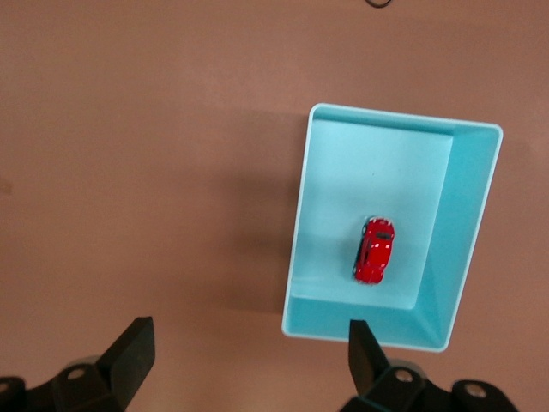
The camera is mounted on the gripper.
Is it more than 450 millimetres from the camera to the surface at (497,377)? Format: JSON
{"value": true}
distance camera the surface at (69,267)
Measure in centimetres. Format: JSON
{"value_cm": 56.1}
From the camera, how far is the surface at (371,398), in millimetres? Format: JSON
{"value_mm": 92}
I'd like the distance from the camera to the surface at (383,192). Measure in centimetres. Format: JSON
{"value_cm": 52.8}
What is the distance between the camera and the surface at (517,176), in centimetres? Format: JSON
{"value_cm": 51.9}
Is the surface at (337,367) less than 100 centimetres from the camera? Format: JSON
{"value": true}
